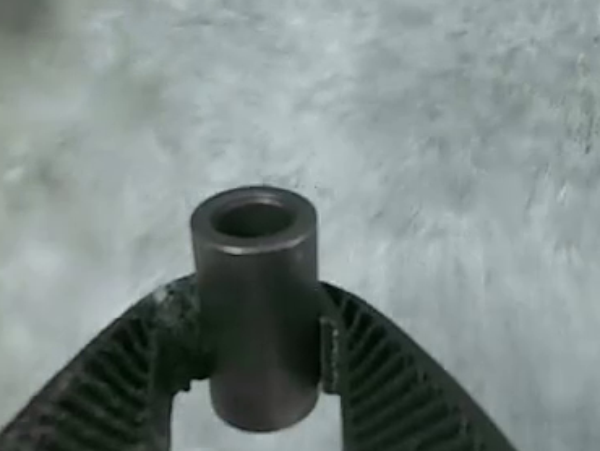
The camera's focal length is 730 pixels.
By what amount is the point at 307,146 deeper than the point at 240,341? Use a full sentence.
Relative to the point at 240,341, the point at 307,146 is further back by 6.4 centimetres.
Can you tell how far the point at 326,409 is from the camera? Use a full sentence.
The depth at the point at 326,409 is 19.0 centimetres.
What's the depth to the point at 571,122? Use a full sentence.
The point at 571,122 sits 18.1 centimetres from the camera.
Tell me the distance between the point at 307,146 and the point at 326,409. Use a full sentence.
The segment joining the point at 307,146 and the point at 326,409 has a length of 6.7 centimetres.
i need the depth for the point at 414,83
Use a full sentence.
Seen from the camera, the point at 414,83 lies at a depth of 17.8 centimetres.
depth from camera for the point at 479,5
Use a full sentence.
The range from the camera to the point at 479,5 is 17.5 centimetres.
